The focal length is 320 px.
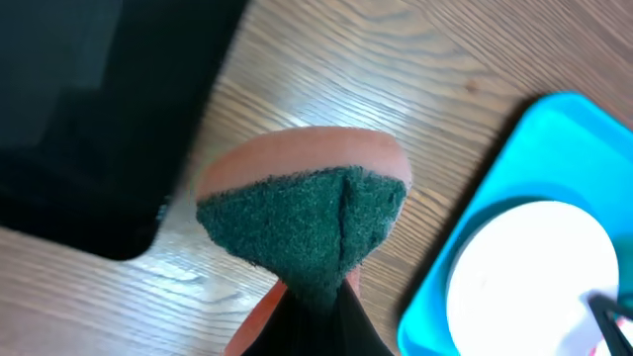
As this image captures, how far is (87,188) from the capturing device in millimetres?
246

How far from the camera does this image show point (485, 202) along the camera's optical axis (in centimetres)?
30.9

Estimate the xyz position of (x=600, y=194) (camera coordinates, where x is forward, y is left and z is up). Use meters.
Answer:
(0.333, -0.296, -0.016)

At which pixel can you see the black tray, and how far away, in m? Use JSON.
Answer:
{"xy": [89, 109], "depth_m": 0.234}

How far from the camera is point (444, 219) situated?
31.0cm

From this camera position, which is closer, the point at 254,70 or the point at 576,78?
the point at 254,70

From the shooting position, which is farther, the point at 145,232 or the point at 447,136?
the point at 447,136

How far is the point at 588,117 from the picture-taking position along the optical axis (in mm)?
297

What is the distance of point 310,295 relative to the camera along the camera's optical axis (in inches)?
2.85

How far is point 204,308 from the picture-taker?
288 mm

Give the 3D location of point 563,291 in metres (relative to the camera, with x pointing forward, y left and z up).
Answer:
(0.347, -0.268, -0.123)

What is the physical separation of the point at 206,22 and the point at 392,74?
15.1 cm

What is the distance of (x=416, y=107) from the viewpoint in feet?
0.917

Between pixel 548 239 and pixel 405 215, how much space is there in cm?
16.0

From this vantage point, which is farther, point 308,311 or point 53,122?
point 53,122

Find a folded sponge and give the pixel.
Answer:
[302, 222]

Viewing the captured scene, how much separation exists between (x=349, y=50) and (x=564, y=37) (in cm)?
20.2

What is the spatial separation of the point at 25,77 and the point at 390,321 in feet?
1.206

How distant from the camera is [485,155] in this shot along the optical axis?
302 mm
